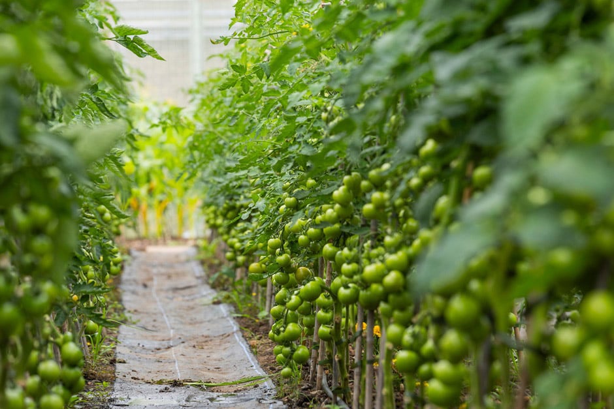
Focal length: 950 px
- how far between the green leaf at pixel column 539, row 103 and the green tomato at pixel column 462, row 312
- 1.2 feet.
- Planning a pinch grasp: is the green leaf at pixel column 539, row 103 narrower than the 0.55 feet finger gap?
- Yes.
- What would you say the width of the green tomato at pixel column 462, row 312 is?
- 0.2 feet.
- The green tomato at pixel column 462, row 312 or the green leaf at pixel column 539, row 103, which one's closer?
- The green leaf.
